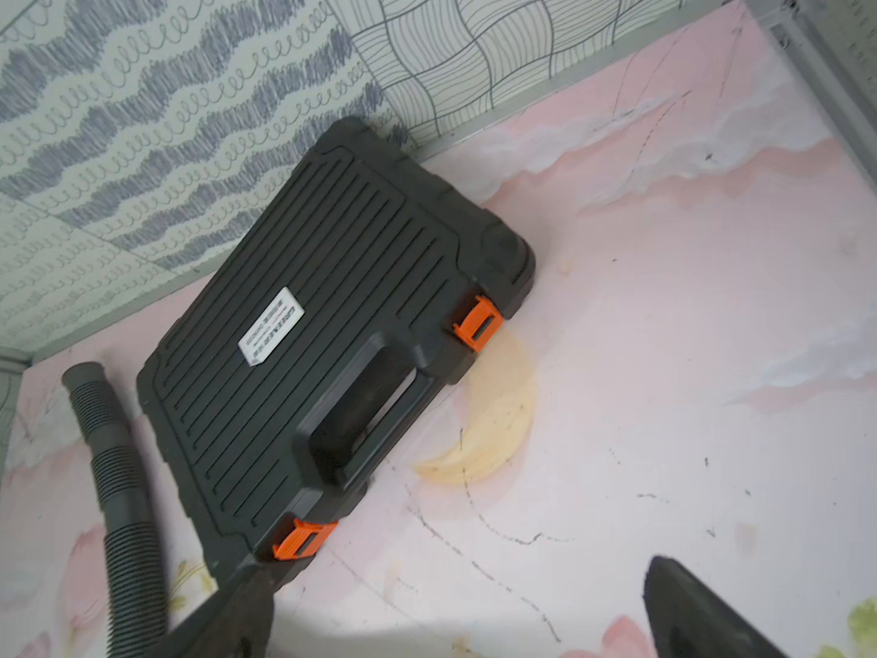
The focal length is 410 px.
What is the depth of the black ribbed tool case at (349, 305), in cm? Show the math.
True span ≈ 35.5 cm
Edge pixels: (184, 506), (449, 186)
Apparent span = √((449 − 184)² + (506 − 186)²) = 415 px
Depth = focal length × true span / apparent span = 410 × 35.5 / 415 = 35.1 cm
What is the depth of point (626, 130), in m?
0.382
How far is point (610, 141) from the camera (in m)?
0.386
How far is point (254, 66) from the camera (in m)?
0.379
